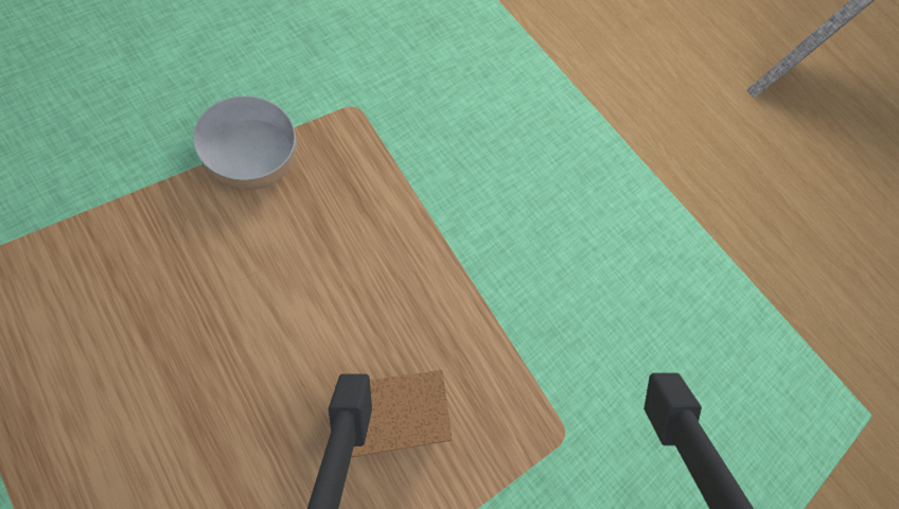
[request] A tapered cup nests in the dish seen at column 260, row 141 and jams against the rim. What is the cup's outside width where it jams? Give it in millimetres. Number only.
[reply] 81
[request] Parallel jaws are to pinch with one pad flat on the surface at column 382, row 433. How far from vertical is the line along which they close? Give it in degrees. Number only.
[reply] 0
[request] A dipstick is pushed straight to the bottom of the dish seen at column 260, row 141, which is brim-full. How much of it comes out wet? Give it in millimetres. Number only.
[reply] 28
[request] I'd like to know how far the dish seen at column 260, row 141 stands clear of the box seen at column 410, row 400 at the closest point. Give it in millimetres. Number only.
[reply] 188
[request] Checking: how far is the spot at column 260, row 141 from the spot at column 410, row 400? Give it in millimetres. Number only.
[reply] 280
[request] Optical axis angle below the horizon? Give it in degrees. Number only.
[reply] 68
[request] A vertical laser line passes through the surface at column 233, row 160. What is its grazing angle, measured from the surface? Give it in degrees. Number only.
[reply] 90
